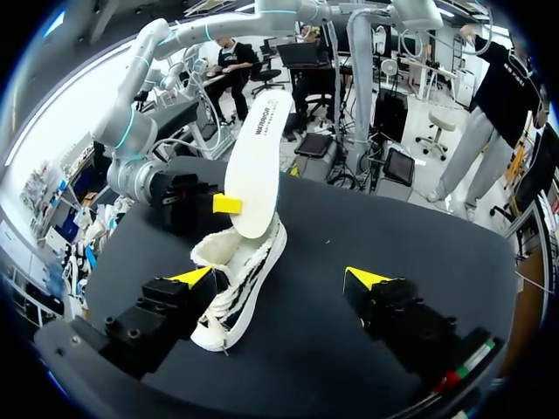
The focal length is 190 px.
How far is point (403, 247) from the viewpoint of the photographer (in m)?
0.274

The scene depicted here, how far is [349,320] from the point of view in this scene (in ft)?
0.737

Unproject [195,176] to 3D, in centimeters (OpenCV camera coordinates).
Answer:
(-15.6, -5.2, 30.6)

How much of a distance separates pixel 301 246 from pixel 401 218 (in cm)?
20.7

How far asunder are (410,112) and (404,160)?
6.663 ft

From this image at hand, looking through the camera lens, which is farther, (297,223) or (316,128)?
(316,128)

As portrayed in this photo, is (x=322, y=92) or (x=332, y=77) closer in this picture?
(x=332, y=77)

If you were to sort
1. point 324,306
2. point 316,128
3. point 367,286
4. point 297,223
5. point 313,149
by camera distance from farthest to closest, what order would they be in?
point 316,128
point 313,149
point 297,223
point 324,306
point 367,286

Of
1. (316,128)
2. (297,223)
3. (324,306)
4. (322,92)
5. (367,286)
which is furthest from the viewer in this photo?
(322,92)

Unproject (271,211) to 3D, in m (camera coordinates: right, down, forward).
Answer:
(-0.014, 0.008, 0.247)

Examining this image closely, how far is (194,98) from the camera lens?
1.477 metres

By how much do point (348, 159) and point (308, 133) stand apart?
0.340m

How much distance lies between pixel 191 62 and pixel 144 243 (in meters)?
1.581

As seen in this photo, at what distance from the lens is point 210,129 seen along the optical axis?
167.8 cm

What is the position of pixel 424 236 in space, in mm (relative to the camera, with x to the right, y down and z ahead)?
(277, 61, 274)

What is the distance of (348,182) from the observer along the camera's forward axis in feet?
3.946

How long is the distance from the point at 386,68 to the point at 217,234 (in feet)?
12.163

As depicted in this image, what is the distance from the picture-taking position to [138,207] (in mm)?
480

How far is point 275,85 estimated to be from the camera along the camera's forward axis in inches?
122.75

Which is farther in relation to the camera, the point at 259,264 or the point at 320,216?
the point at 320,216

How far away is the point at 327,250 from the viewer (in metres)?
0.303

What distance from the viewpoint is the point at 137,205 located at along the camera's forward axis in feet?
1.598

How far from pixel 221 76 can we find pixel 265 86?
142.9 centimetres
